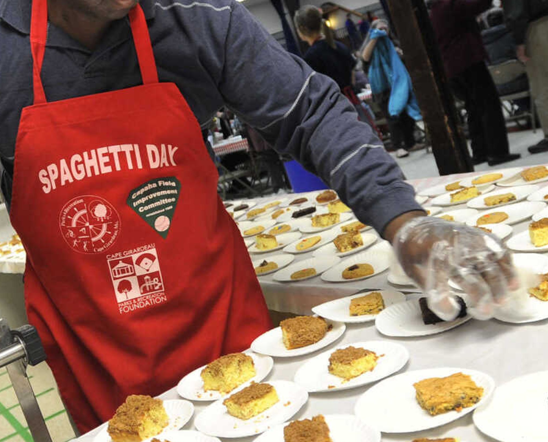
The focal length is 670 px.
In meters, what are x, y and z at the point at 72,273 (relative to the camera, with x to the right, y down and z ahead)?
(-0.48, 0.13, 1.57)

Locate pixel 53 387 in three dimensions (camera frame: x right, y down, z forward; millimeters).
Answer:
(-1610, 1220, 4755)

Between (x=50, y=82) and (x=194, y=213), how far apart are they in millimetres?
467

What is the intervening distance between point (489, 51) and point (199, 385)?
8.20m

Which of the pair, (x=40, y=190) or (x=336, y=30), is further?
(x=336, y=30)

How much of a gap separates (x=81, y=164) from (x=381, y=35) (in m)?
6.32

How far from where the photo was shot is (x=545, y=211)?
2129 mm

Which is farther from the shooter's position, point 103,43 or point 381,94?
point 381,94

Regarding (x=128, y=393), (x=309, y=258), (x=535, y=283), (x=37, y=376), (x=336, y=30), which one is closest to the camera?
(x=535, y=283)

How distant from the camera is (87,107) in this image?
4.87 feet

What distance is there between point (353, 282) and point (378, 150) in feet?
1.98

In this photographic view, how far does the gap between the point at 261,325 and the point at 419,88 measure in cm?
341

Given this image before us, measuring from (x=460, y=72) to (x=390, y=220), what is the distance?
17.4 feet

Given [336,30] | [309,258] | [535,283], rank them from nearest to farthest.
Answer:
[535,283], [309,258], [336,30]

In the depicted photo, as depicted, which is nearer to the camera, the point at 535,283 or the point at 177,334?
the point at 535,283

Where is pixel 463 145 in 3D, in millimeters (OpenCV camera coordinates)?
(1301, -531, 4866)

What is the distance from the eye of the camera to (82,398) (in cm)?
175

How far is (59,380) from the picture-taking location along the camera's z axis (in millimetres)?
1767

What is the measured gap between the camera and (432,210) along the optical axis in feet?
8.60

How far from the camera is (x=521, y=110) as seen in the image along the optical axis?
1017 centimetres

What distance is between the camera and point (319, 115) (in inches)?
63.3

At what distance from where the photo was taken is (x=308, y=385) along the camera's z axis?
4.36ft

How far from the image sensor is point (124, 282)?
1.58 metres
